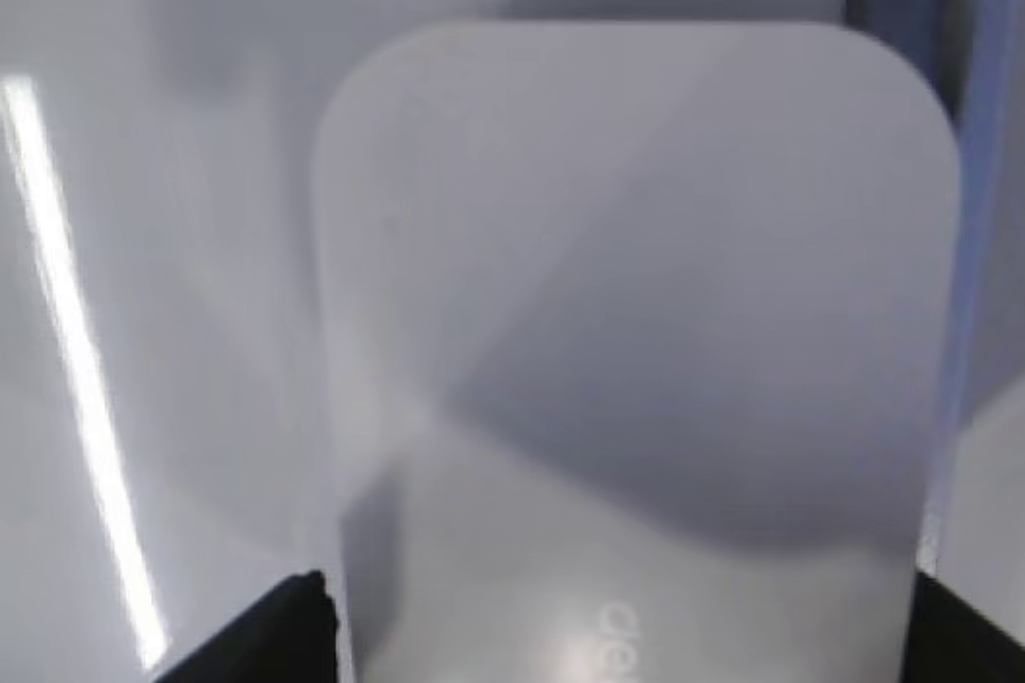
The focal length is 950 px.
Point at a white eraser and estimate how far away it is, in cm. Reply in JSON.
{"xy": [629, 484], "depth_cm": 9.7}
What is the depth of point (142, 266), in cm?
12.6
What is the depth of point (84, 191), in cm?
12.3
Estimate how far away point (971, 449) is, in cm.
13.7
